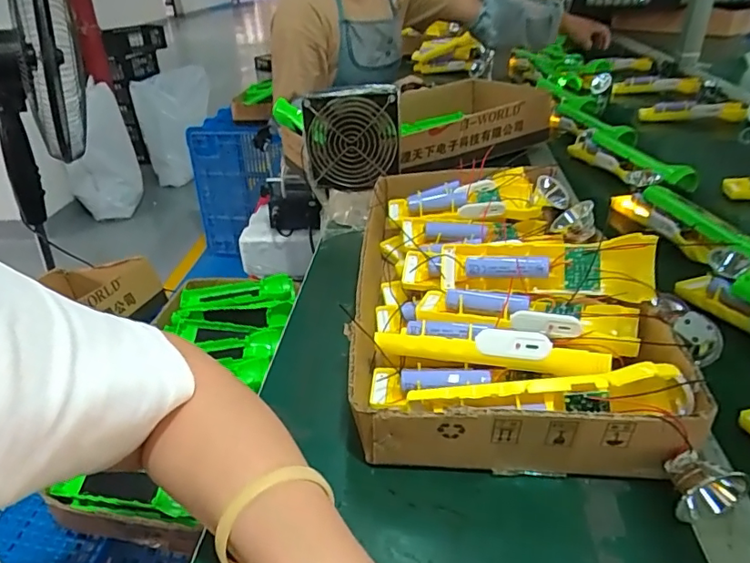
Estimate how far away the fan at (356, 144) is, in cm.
68.8
